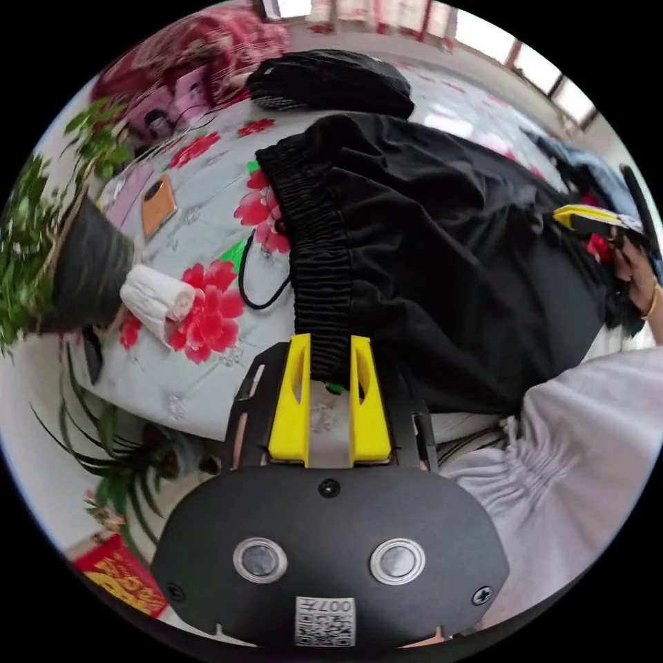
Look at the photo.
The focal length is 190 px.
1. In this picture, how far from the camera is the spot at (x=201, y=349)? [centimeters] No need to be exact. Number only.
20
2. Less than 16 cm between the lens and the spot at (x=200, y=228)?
no
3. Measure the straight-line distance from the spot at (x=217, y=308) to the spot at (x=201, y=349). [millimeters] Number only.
52
